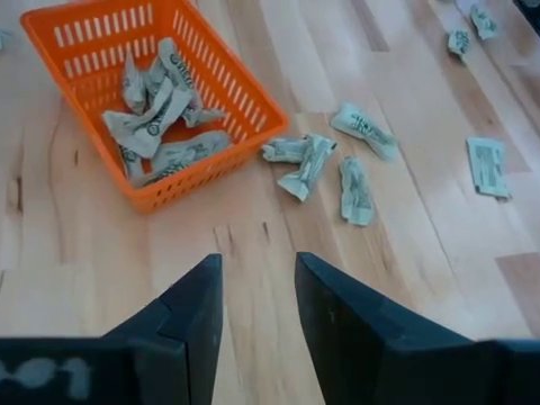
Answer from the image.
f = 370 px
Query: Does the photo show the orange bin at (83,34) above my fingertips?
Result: Yes.
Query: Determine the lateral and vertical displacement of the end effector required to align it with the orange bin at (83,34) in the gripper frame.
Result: 11 centimetres to the left and 8 centimetres up.
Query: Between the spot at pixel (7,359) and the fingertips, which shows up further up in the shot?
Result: The fingertips are further up in the shot.
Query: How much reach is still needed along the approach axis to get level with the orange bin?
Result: About 19 centimetres, forward only.
